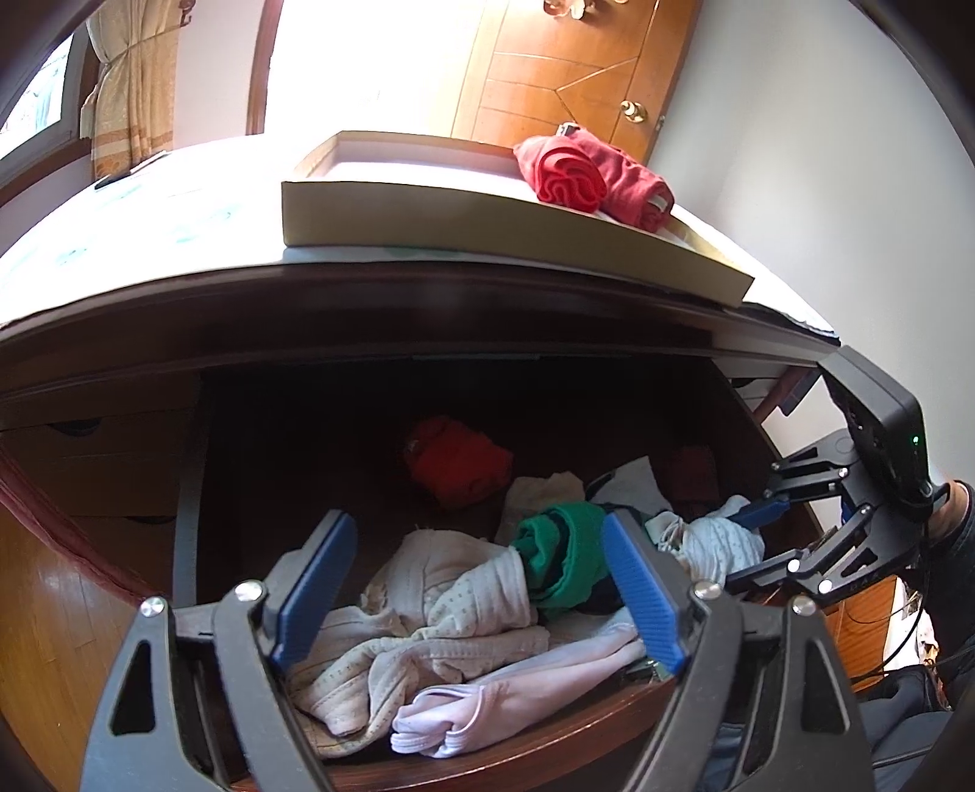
Q1. With left and right reversed by mistake, which of the red roll seen at (456, 463) or the white dotted roll seen at (718, 541) would be picked as 'the one on the right'?
A1. The red roll.

Q2. Which way, right or left in the image, would the white dotted roll seen at (718, 541) be shoved if the red roll seen at (456, 463) were pushed straight into it?
A2. Right.

